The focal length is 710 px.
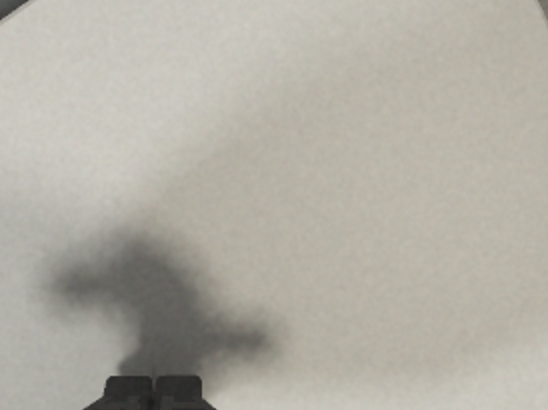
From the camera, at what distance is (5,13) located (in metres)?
0.144

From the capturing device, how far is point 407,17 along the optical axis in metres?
0.126

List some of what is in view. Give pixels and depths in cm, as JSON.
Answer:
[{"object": "box", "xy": [261, 233], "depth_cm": 13.5}]

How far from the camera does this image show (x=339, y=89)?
12.8 centimetres

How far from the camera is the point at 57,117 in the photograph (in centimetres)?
12.5

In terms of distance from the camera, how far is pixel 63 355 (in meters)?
0.138
